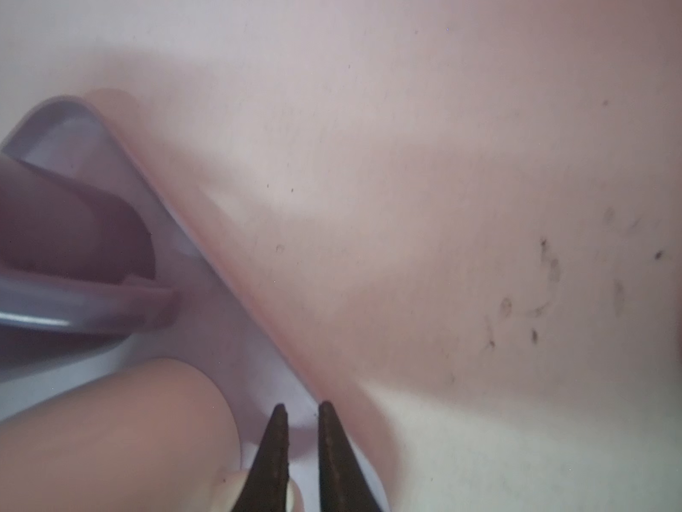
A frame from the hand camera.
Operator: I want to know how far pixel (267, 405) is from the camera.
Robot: ~129 mm.
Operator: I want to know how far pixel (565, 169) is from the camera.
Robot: ~137 mm.
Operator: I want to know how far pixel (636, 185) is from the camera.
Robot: ~136 mm.
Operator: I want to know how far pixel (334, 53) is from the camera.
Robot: ~146 mm.
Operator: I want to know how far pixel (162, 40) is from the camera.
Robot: ~151 mm.
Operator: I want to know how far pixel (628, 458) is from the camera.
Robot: ~127 mm.
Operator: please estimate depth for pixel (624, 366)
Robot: ~130 mm.
